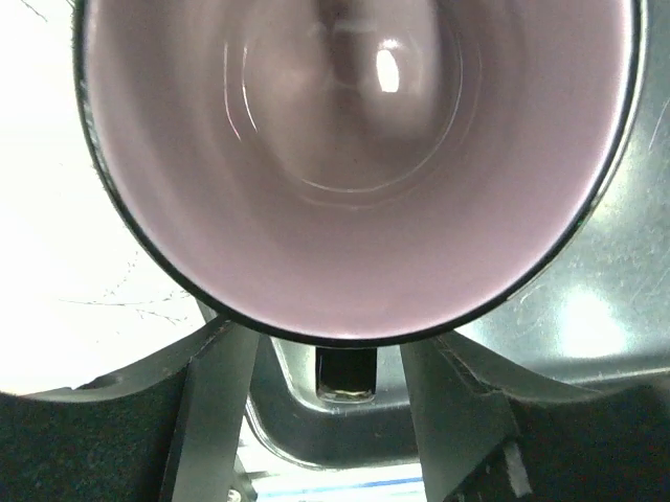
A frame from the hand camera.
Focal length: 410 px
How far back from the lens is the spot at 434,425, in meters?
0.097
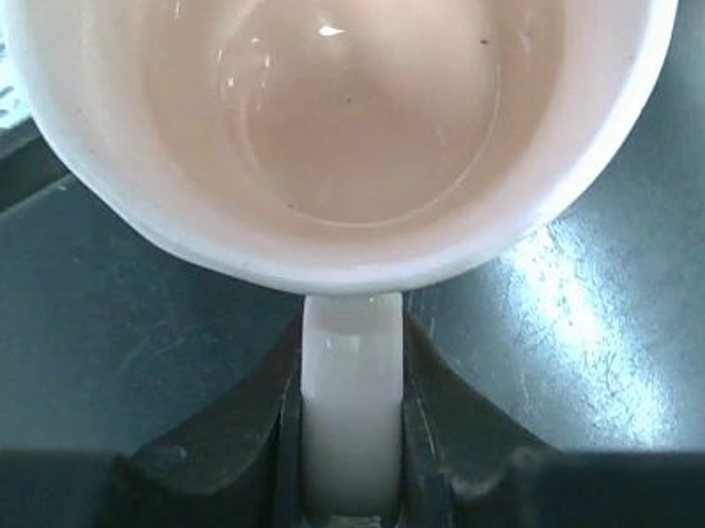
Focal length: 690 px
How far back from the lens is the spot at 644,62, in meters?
0.082
